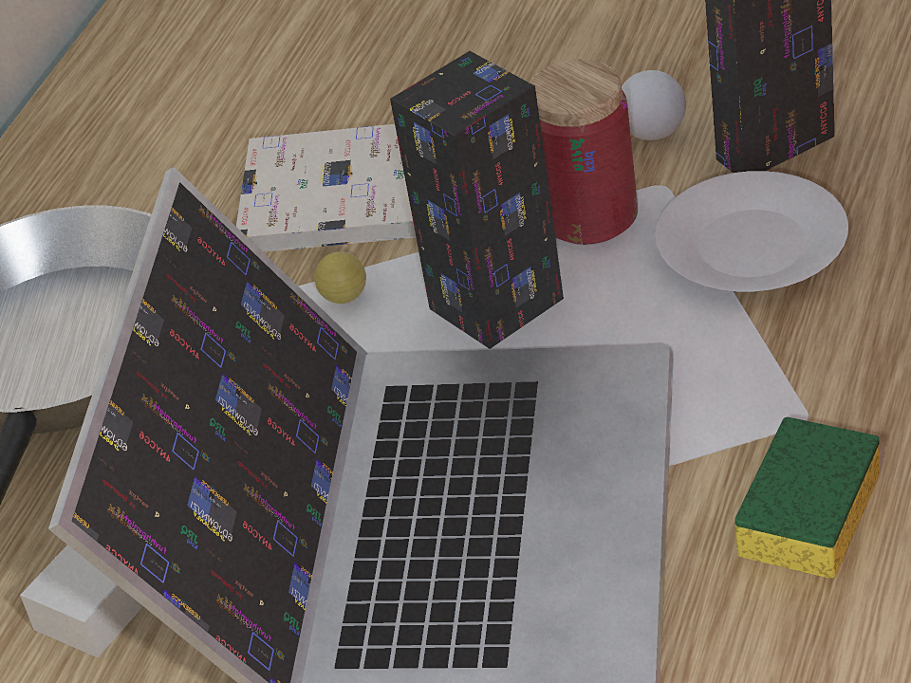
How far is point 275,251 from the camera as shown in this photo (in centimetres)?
173.4

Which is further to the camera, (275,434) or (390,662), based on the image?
(275,434)

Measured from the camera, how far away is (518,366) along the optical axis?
61.94 inches

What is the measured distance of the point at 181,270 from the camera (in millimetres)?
1463

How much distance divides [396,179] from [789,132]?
31.6 cm

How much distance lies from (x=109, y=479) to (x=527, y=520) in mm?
298

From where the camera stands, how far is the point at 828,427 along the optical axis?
1.452 m

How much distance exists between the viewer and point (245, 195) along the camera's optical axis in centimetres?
176.7

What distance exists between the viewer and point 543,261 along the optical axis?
63.16 inches

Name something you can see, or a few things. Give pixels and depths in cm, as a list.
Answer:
- jar [586, 150]: 162.0 cm
- plate [752, 230]: 166.5 cm

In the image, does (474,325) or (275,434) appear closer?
(275,434)

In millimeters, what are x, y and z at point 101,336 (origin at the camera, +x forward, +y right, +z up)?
(1677, -274, 4)

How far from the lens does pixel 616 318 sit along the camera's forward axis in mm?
1617

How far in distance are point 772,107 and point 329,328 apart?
15.60 inches

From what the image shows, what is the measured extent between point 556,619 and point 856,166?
521 millimetres

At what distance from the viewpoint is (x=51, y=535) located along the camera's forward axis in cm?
152.6

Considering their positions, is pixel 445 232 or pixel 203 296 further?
pixel 445 232

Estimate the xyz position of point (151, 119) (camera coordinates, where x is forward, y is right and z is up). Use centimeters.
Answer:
(189.8, -26.6, 19.4)
